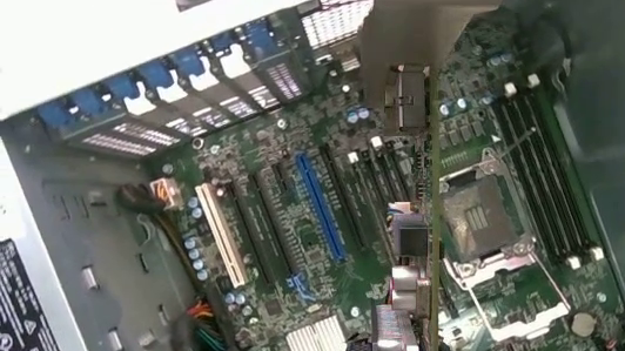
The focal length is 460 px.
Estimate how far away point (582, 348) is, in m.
0.384
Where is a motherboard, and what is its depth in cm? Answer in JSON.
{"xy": [286, 211], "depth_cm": 37.7}
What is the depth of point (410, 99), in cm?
12.3
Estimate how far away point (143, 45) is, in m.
0.225
